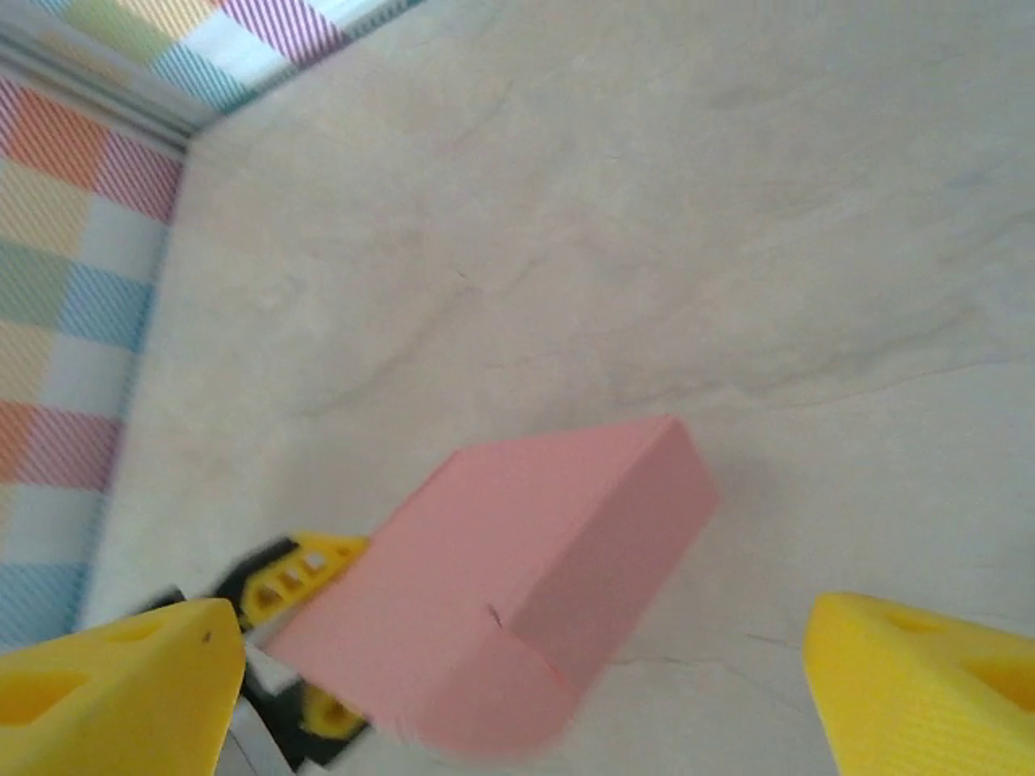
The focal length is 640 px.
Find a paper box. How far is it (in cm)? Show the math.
Position in the image: (526, 573)
Edges: (376, 723), (678, 421)
Span in pixels = √((678 − 376)² + (723 − 421)²) = 427 px
True span ≈ 13.9 cm
Distance = focal length × true span / span in pixels = 640 × 13.9 / 427 = 20.8 cm
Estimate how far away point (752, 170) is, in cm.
31.0
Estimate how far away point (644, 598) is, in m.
0.212
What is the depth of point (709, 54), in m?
0.341
